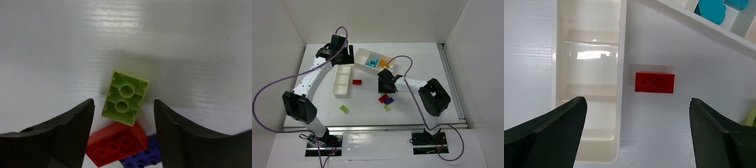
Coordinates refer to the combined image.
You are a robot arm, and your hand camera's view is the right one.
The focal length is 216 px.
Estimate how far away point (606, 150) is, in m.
0.344
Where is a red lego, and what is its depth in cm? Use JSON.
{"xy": [654, 82], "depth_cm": 35.0}
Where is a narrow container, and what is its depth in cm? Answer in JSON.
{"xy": [589, 66], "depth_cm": 35.4}
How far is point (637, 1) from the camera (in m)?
0.350
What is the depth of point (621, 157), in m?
0.384
